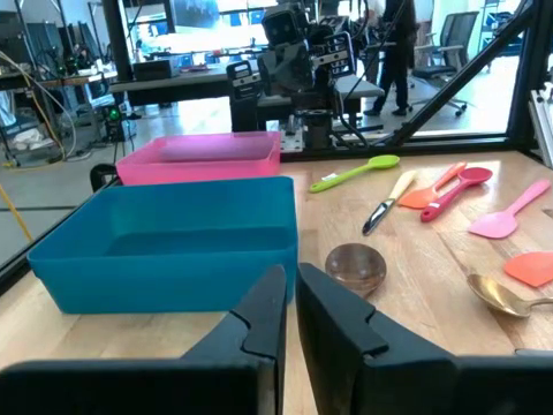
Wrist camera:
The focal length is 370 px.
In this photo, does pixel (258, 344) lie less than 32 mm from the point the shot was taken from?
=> nope
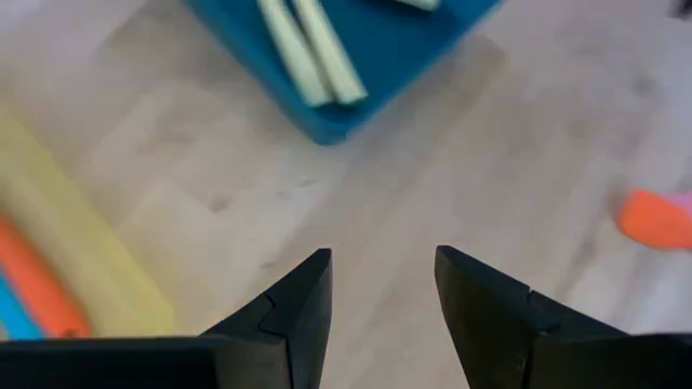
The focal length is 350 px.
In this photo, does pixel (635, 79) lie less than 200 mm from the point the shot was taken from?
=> nope
